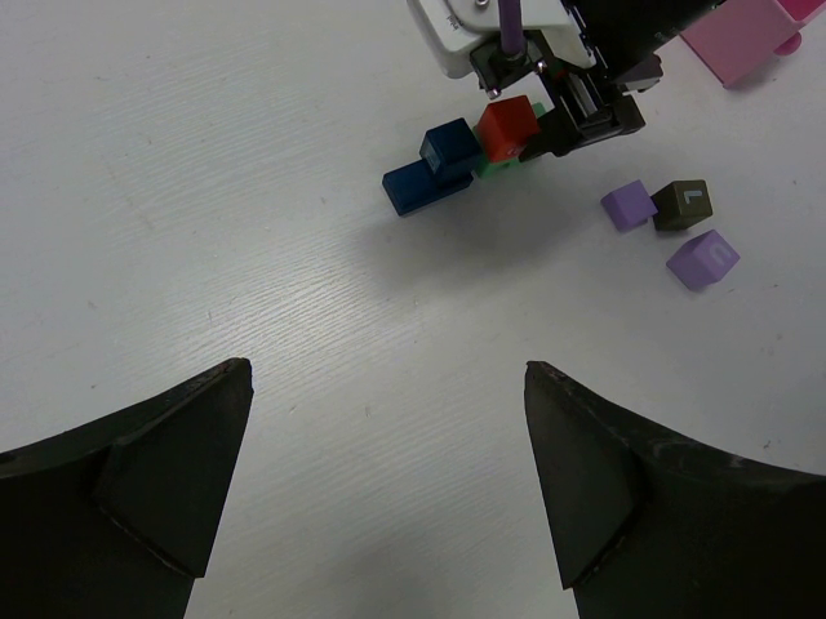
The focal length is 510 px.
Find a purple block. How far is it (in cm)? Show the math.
Position in the image: (629, 206)
Endpoints: (610, 218), (648, 195)
Size in the image = sqrt((648 - 610)**2 + (218 - 195)**2) = 44 px
Real size ~ 3.2 cm
Distance from the camera = focal length * real size / size in the image = 510 * 3.2 / 44 = 37.1 cm
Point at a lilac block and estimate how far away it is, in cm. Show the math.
Position in the image: (702, 259)
Endpoints: (685, 243), (721, 279)
Size in the image = sqrt((721 - 685)**2 + (279 - 243)**2) = 51 px
Real size ~ 3.6 cm
Distance from the camera = focal length * real size / size in the image = 510 * 3.6 / 51 = 36.0 cm
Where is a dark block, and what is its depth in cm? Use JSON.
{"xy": [679, 204], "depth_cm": 37.3}
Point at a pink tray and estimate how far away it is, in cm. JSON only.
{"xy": [747, 32], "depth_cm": 39.7}
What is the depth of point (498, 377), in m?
0.356
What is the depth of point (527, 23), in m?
0.187
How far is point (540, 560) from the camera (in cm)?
33.6
